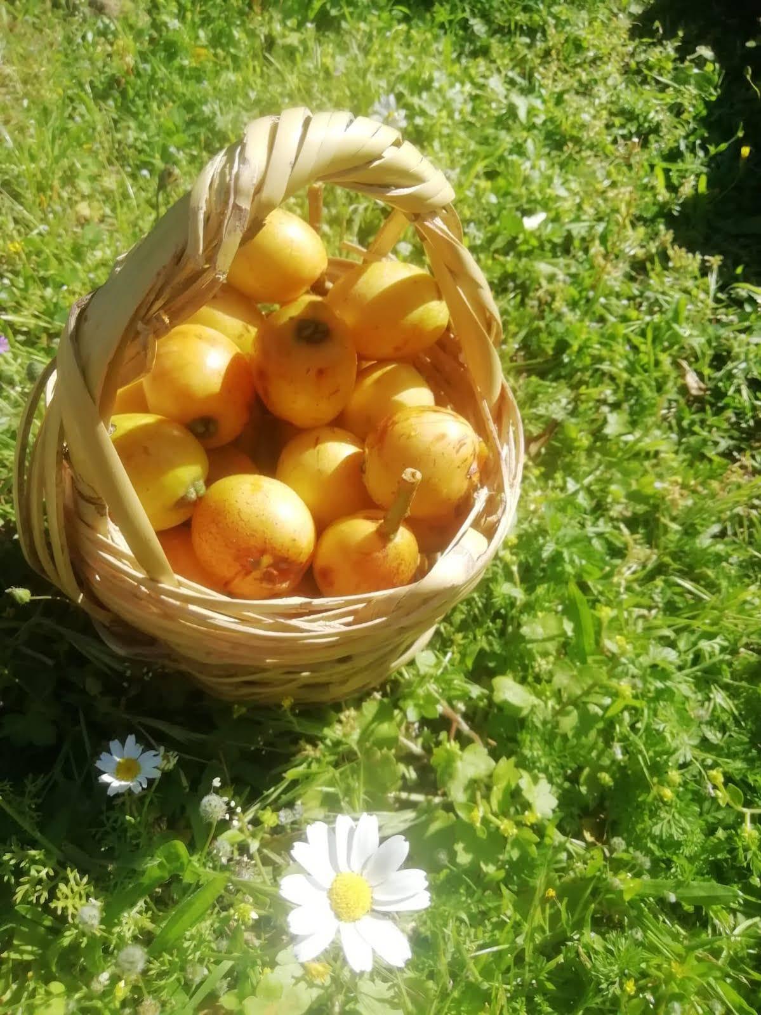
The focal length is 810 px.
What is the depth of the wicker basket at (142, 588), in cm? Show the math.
Opposite edges: (291, 107), (291, 701)
Physical size ≈ 18.0 cm
Apparent size = 701 - 107 = 594 px
Depth = focal length × physical size / apparent size = 810 × 18.0 / 594 = 24.5 cm
